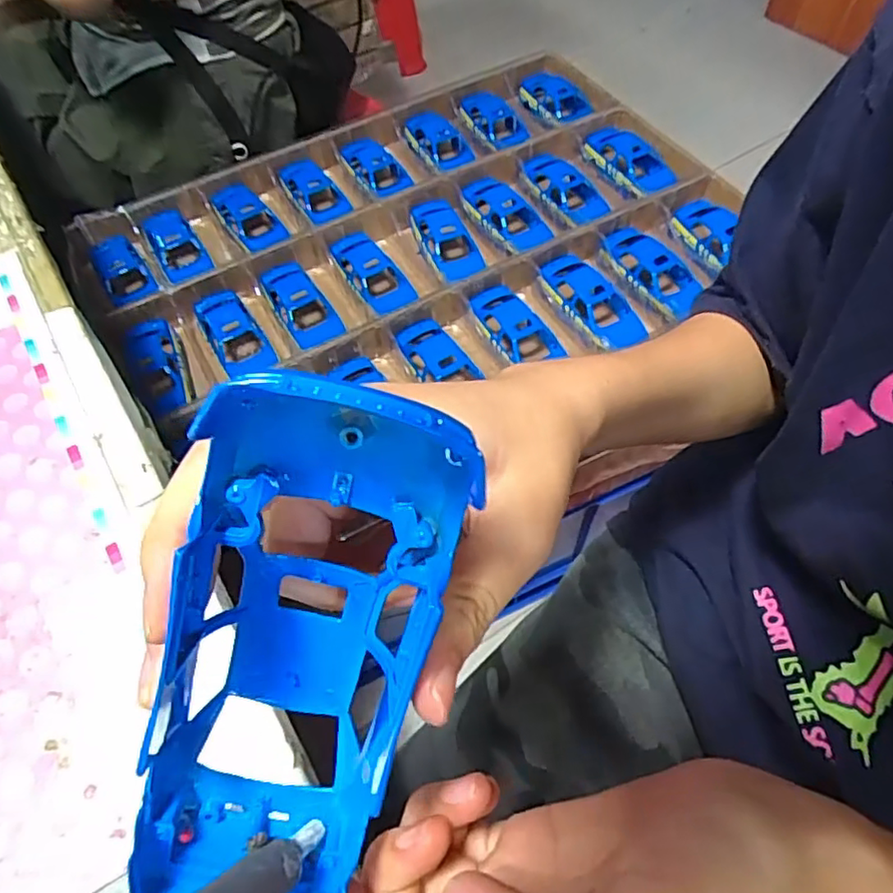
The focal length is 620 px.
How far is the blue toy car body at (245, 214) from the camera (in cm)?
70.1
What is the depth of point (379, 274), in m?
0.621
